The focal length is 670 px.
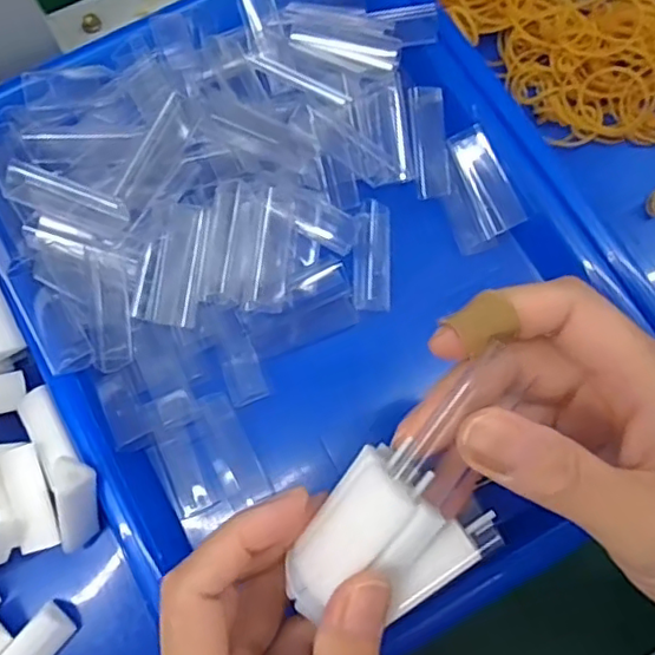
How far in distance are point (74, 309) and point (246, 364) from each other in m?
0.08

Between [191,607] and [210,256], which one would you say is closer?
[191,607]

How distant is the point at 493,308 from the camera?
0.21 metres

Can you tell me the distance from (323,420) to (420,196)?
0.406 ft

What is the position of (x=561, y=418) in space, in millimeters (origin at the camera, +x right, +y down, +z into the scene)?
(82, 32, 240)

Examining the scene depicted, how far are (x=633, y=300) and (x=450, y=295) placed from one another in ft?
0.27

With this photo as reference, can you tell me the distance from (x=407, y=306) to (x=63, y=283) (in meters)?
0.16

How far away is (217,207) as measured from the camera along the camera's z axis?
0.32 meters

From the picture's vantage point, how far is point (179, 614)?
0.680ft

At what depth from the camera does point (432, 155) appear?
1.122 ft

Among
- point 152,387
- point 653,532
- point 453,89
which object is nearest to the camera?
point 653,532

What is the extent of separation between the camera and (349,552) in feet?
0.73

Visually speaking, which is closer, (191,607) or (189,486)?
(191,607)

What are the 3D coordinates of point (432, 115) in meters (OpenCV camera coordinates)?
(0.053, -0.108, 0.340)

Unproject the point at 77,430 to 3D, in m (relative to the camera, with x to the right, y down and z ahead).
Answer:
(-0.111, 0.045, 0.298)

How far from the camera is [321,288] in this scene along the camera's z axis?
334 millimetres

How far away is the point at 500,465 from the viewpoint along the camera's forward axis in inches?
8.03

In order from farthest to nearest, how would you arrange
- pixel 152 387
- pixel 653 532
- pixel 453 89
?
pixel 453 89 > pixel 152 387 > pixel 653 532

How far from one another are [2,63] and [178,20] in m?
0.10

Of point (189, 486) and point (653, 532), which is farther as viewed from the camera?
point (189, 486)

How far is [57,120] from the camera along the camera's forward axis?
330 millimetres

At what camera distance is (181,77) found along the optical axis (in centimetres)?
32.6

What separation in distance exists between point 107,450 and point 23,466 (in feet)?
0.13
